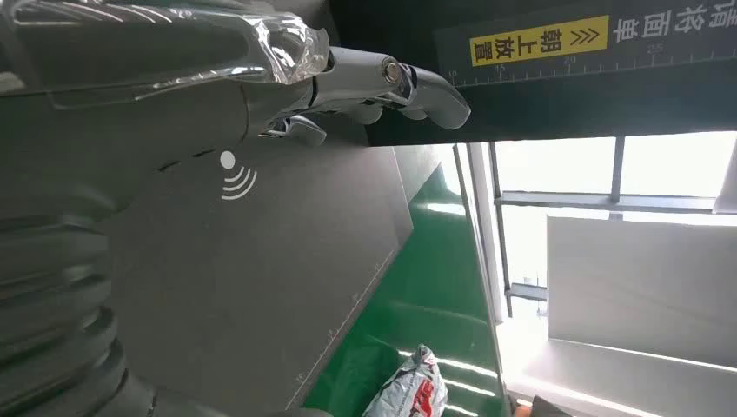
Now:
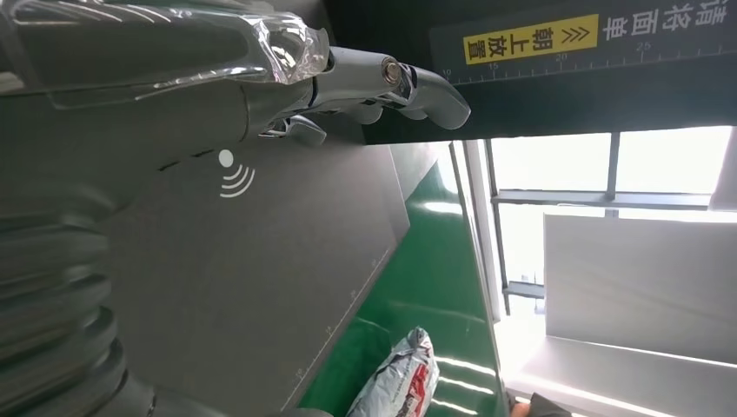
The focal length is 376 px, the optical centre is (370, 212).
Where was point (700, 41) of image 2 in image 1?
[714, 43]
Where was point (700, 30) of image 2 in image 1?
[713, 33]
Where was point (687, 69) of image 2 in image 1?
[699, 72]
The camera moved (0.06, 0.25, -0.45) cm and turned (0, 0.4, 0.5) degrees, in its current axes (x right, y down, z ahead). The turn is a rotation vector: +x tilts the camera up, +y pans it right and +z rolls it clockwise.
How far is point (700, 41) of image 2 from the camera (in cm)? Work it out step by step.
Same point in image 1: (714, 43)
Lens distortion: small
Without the rotation = (714, 43) rotated by (0, -0.4, -0.5) degrees = (708, 41)
Parallax in x = 708 - 700 = 8 px, too small to triangulate
Depth ≈ 23.8 cm
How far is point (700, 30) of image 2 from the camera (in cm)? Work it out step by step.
Same point in image 1: (713, 33)
Lens distortion: small
Without the rotation = (713, 33) rotated by (0, -0.4, -0.5) degrees = (707, 31)
Parallax in x = 707 - 700 = 7 px, too small to triangulate
Depth ≈ 23.6 cm
